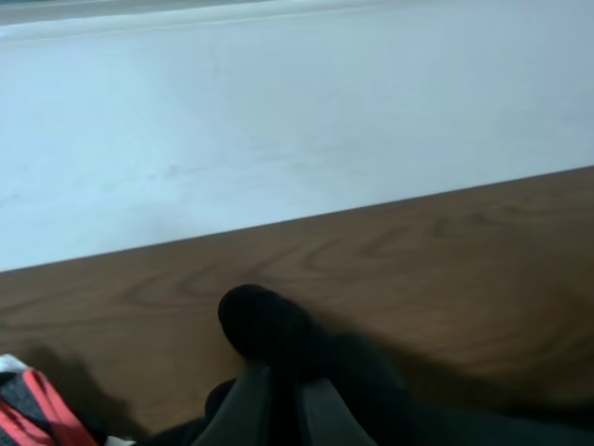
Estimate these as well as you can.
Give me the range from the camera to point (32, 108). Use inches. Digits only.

19.0

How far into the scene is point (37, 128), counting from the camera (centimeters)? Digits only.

50.0

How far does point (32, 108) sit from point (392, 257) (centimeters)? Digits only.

55.9

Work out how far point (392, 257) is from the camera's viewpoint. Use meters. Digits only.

0.675

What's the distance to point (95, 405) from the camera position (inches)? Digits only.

19.5

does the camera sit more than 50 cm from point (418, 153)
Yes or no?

yes

